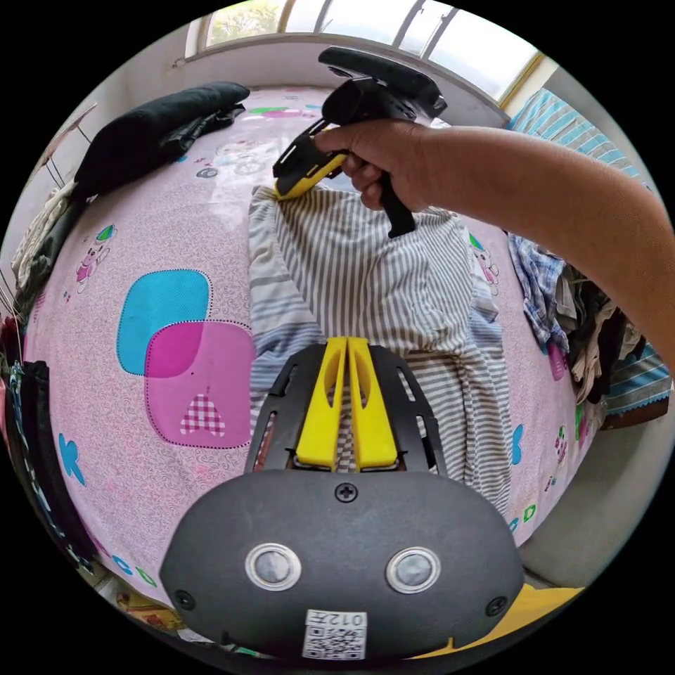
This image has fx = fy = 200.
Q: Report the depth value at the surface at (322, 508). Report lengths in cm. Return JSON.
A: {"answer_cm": 4.3}
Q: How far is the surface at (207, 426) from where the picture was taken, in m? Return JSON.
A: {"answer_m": 0.174}
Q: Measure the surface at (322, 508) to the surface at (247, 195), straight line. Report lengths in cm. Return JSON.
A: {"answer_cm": 40.0}
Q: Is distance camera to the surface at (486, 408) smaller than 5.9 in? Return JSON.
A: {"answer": false}
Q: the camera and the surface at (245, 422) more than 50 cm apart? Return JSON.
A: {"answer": false}
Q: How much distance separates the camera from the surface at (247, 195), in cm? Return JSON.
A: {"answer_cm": 26.1}
